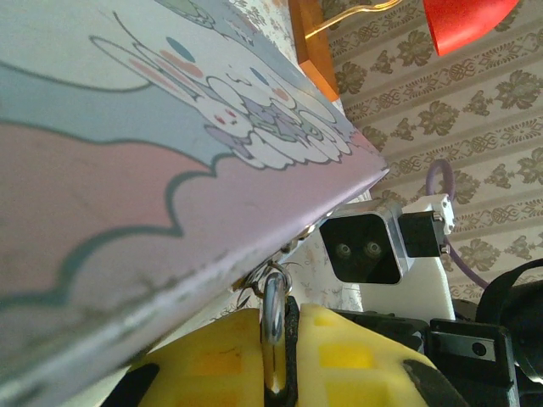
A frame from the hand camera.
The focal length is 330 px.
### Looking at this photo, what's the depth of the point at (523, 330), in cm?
19.2 centimetres.

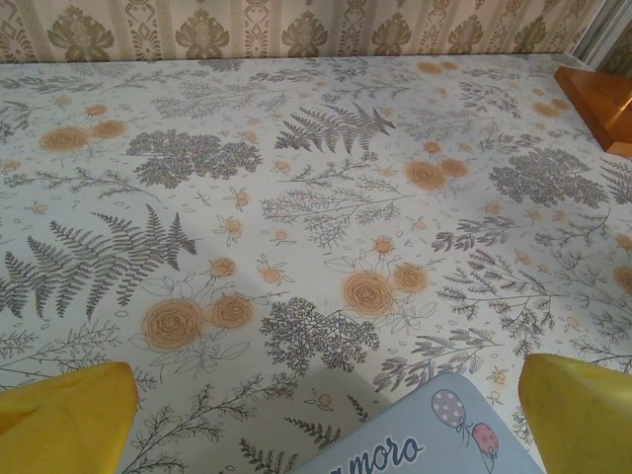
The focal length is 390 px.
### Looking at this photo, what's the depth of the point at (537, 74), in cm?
63.8 centimetres.

